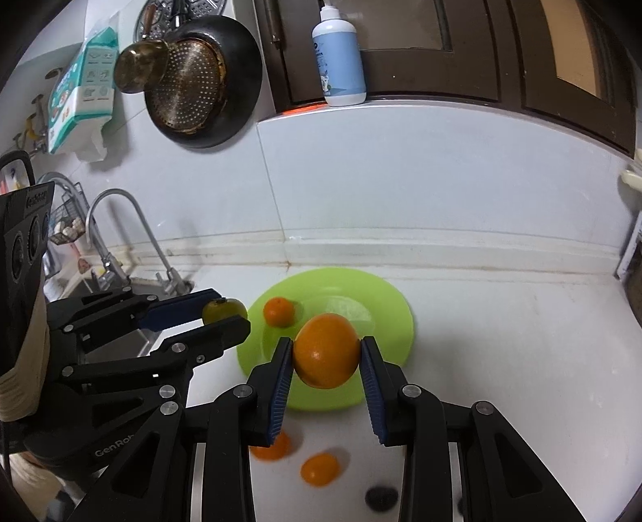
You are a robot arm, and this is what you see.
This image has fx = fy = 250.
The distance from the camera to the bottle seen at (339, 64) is 9.7 inches.
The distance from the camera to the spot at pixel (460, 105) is 9.9 inches.
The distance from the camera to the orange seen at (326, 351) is 3.9 inches.
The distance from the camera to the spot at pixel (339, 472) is 6.5 inches.
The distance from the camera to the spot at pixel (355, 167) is 12.8 inches.
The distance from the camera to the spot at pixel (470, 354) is 9.3 inches.
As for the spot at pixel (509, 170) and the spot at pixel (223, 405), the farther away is the spot at pixel (509, 170).
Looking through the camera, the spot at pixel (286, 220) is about 15.9 inches away.
